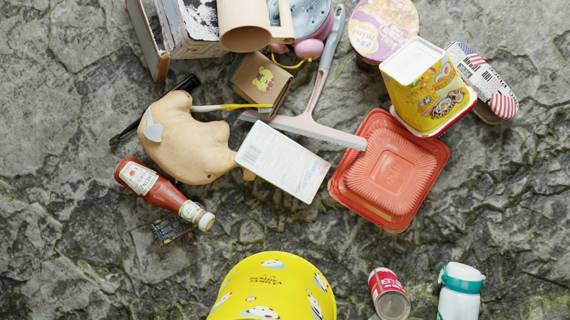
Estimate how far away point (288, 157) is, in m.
0.712
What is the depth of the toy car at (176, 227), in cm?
77.4
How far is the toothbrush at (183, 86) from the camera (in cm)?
77.7
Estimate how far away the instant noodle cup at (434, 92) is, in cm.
63.6
